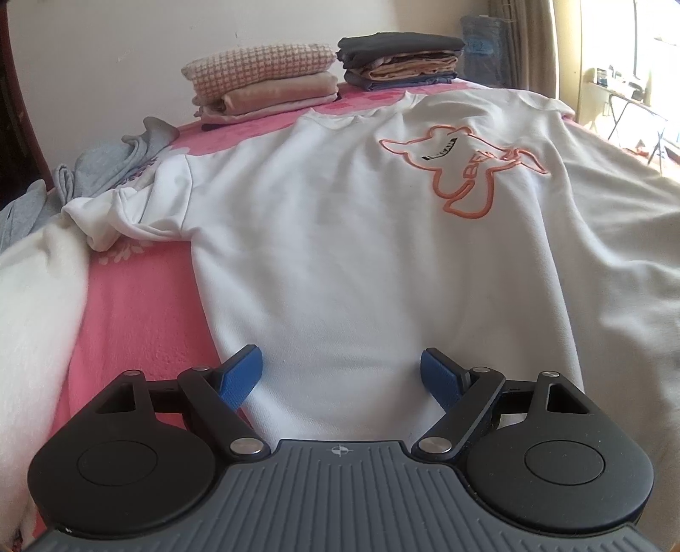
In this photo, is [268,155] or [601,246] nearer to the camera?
[601,246]

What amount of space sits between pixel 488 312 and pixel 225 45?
157.9cm

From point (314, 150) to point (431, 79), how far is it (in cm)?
46.4

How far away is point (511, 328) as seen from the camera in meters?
0.15

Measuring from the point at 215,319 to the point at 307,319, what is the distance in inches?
2.04

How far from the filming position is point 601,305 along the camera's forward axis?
5.59 inches

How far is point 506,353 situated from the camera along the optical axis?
139 mm

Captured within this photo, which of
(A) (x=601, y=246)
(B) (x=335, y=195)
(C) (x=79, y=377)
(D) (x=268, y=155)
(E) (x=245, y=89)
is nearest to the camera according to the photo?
(C) (x=79, y=377)

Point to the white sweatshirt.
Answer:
(340, 237)

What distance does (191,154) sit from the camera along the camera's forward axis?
0.44 metres

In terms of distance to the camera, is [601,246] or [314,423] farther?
[601,246]

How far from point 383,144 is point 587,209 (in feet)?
0.74

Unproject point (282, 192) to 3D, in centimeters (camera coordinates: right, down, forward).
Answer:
(-5.4, -7.8, 27.9)

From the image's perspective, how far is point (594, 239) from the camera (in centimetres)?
18.0

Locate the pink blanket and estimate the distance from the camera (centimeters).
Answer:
(140, 314), 18.9 centimeters

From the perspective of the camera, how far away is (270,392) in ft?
0.45

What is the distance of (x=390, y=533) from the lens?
4.0 centimetres

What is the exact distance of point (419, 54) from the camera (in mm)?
550

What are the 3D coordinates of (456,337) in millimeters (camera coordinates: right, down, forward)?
(57, 29, 151)
